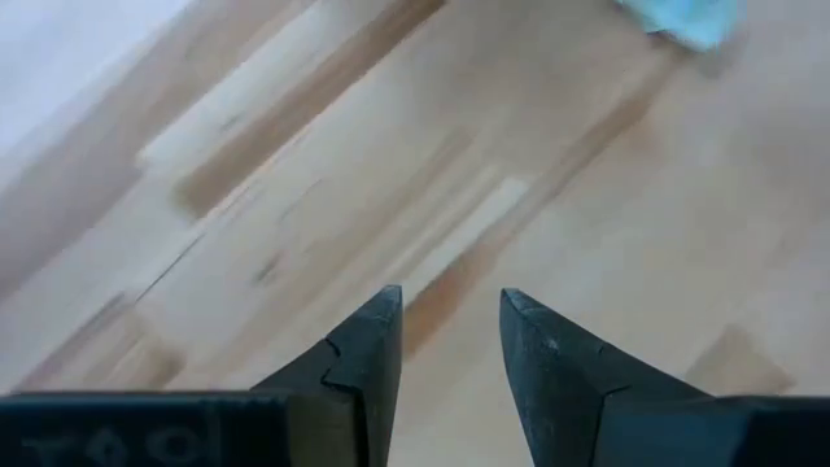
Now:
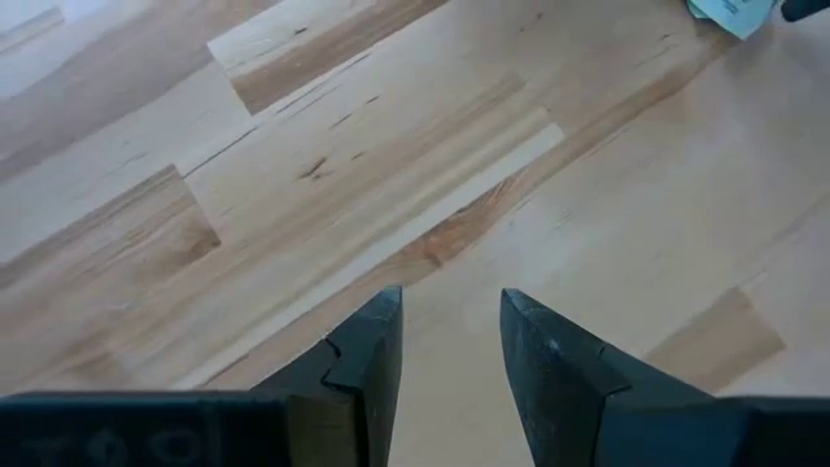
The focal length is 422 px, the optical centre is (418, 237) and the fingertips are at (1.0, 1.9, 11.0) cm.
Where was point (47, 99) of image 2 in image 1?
out of view
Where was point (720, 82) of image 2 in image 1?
[686, 97]
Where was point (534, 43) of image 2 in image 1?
[477, 88]
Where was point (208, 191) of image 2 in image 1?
[162, 313]
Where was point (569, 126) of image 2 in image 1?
[529, 176]
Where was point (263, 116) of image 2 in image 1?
[208, 220]
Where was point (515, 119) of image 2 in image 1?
[470, 178]
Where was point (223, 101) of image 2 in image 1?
[163, 212]
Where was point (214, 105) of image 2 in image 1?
[154, 218]
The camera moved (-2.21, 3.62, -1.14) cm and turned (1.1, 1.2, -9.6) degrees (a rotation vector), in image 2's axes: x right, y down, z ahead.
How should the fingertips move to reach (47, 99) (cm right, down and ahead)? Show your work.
Match in image 1: out of view, so can't triangulate
Depth ≈ 18.8 cm
Right of the camera ≈ -16.8 cm
Down from the camera ≈ -6.3 cm
Offset = (right, down, depth) − fingertips = (-16.8, -6.3, 18.8) − (1.0, 1.9, 11.0) = (-17.8, -8.2, 7.8) cm
Between the fingers? no
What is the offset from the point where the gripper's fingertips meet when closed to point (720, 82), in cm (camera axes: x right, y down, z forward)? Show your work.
Match in image 1: (686, 97)
Lens distortion: small
Corrected for the turn = (686, 97) rotated by (-1.1, -1.2, 9.6) degrees = (691, 153)
Shift in y = 153 − 82 = 71 px
Pixels from centre = 153 − 237 = -84 px
Depth = (focal length × move down − pixels from centre × move ahead) / shift = (422 × 3.62 − (-84) × (-1.14)) / 71 = (1527.64 − 95.76) / 71 = 1431.88 / 71 = 20.2 cm
Right of the camera ≈ 14.7 cm
Down from the camera ≈ -7.5 cm
Offset = (right, down, depth) − fingertips = (14.7, -7.5, 20.2) − (1.0, 1.9, 11.0) = (13.7, -9.4, 9.2) cm
Between the fingers? no
